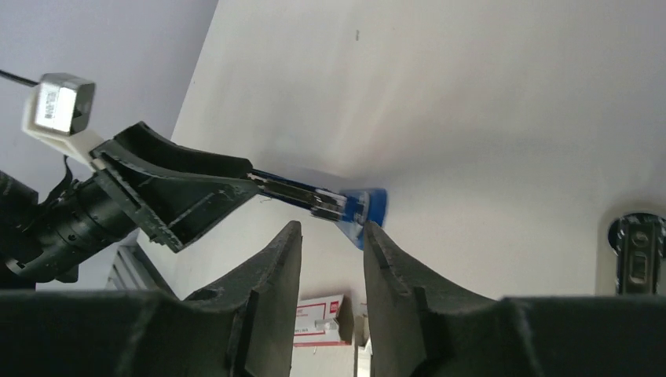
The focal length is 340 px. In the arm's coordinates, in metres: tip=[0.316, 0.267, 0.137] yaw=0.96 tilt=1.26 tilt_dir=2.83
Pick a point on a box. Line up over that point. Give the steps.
Box: at (324, 318)
Where the gripper would land: (457, 247)
Offset right in the image ≈ -0.115 m
Offset up in the image ≈ -0.056 m
Image right, in the arm's axes = (cos(yaw), sin(yaw)) = (cos(0.96), sin(0.96)) = (0.574, 0.819)
Image up, in the arm's axes = (-sin(yaw), cos(yaw)) = (-0.819, 0.574)
Move = offset right × image right + offset up × image up = -0.115 × (0.574, 0.819) + (-0.056) × (-0.819, 0.574) = (-0.020, -0.126) m
Goal = tip + move = (0.316, 0.267) + (-0.020, -0.126) = (0.296, 0.141) m
Distance to move = √((-0.020)² + (-0.126)²) = 0.128 m
Lined up before moving (within 0.02 m)? 0.128 ≥ 0.02, so no
